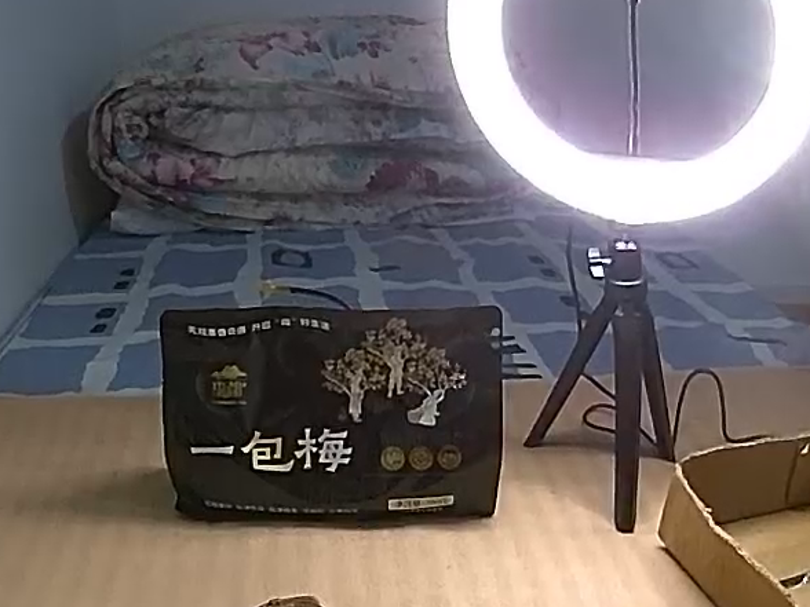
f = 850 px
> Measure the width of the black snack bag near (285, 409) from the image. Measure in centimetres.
14.5cm
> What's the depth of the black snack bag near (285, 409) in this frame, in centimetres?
59.0cm
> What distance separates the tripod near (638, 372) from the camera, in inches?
23.2in
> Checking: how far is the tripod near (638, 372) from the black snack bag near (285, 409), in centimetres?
25.7cm
